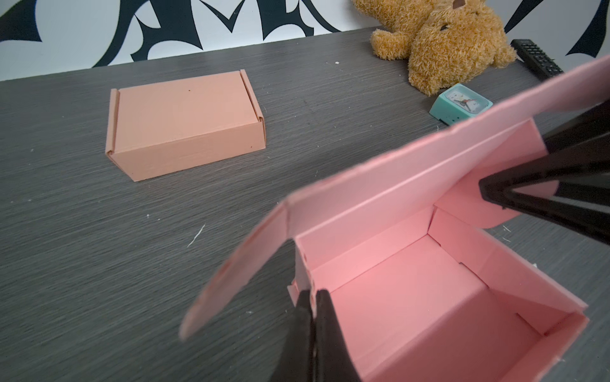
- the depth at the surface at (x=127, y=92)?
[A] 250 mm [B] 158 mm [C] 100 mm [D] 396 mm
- [A] 250 mm
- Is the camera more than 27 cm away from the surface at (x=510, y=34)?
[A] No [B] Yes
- [B] Yes
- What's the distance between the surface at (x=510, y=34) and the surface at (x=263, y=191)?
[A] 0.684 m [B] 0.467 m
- [A] 0.684 m
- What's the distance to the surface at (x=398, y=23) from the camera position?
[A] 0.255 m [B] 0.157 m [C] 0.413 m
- [C] 0.413 m
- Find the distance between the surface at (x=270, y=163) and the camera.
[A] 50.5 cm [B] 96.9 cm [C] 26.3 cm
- [C] 26.3 cm
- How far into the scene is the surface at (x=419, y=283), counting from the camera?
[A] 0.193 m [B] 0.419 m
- [A] 0.193 m
